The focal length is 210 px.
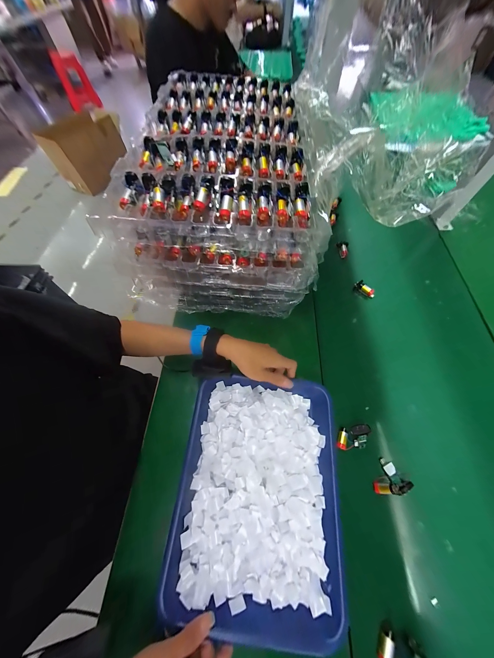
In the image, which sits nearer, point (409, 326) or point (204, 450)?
point (204, 450)

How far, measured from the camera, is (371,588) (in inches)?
16.68

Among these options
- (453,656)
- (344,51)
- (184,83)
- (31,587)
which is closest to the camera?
(31,587)

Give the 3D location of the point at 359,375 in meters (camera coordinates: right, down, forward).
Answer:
(0.376, 0.157, 0.712)

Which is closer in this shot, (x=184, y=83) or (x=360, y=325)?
(x=184, y=83)

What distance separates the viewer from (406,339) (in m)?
0.673

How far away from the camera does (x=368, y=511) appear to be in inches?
20.43

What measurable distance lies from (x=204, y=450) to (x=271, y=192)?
0.427 metres

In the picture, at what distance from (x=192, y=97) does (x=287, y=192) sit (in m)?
0.366

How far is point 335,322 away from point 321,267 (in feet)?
0.629

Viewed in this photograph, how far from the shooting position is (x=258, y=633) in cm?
27.1

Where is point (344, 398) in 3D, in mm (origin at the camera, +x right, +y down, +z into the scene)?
(326, 235, 714)

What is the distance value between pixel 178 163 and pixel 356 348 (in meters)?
0.699

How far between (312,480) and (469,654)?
2.476 ft

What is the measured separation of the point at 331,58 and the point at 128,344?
24.16 inches

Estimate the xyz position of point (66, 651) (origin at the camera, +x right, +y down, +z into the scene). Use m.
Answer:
(-0.198, 0.352, 0.232)

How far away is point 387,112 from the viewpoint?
1.141 feet

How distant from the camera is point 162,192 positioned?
0.292 meters

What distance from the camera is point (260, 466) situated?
362 mm

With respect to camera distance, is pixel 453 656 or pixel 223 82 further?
pixel 453 656

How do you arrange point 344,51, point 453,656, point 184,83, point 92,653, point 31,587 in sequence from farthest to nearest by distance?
point 453,656, point 184,83, point 344,51, point 31,587, point 92,653

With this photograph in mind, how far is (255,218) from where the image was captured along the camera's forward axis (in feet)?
0.999

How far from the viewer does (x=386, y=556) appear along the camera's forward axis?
0.448m
